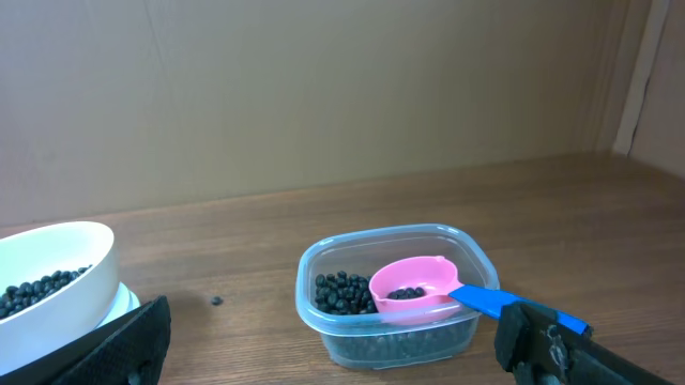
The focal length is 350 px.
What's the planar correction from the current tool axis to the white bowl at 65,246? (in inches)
Left: 11.6 in / down: 5.4 in
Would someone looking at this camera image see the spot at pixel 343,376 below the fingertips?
Yes
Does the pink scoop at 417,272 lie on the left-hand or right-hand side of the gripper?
Right
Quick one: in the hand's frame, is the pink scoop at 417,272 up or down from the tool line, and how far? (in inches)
Down: 5.1 in
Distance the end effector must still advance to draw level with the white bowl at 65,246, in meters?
Around 0.238 m
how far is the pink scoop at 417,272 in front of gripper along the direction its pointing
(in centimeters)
Around 18.9 cm
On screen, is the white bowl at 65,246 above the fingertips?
Yes
